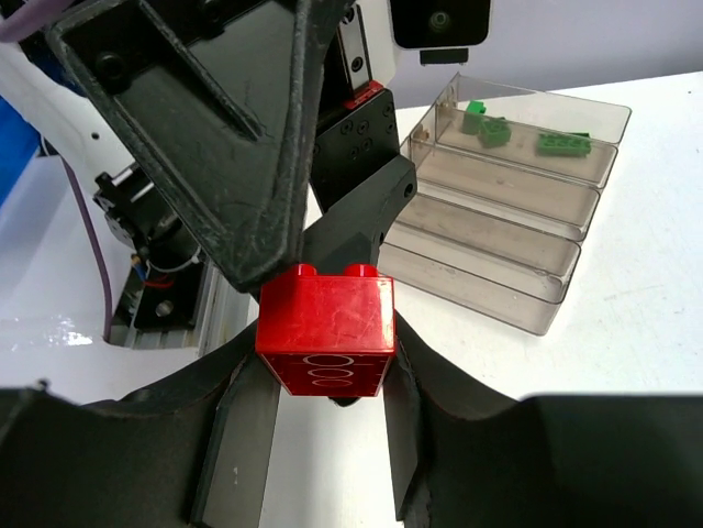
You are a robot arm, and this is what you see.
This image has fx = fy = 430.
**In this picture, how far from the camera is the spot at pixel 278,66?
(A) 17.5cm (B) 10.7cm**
(B) 10.7cm

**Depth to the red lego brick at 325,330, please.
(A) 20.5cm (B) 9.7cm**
(B) 9.7cm

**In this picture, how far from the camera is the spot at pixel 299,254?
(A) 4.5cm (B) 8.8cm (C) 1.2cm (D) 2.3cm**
(B) 8.8cm

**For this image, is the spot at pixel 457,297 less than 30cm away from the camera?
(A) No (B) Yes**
(A) No

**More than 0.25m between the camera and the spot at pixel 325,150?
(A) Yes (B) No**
(B) No

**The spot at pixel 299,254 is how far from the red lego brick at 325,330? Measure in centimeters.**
2.0cm

